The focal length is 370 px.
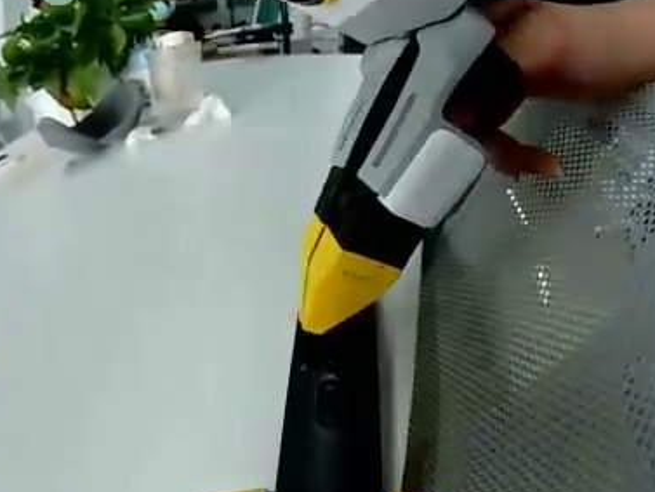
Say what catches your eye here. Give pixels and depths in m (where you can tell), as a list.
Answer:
- potted plant (72, 28)
- large white table (72, 332): 0.176 m
- slim black remote (324, 428): 0.119 m
- clear cup (172, 68)

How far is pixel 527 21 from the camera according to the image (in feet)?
0.320

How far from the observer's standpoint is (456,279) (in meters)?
0.203

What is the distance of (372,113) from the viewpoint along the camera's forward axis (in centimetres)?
12.7

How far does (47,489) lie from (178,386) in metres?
0.085

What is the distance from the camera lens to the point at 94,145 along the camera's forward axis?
1.369ft

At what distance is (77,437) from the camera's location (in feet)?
0.405

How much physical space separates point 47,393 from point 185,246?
13.3 cm

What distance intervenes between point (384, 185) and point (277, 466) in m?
0.106

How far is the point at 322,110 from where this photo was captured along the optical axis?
505 millimetres

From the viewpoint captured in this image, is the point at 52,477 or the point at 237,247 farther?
the point at 237,247

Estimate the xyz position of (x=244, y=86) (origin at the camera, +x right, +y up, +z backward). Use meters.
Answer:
(-0.172, 0.340, -0.707)

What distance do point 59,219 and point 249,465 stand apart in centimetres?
31.1

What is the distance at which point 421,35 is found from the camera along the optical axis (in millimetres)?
99

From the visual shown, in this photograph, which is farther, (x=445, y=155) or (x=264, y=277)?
(x=264, y=277)

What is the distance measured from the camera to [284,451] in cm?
11.7

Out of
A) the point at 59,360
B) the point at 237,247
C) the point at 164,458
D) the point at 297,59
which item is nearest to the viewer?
the point at 164,458

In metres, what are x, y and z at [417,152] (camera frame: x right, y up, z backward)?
(0.024, 0.026, -0.095)
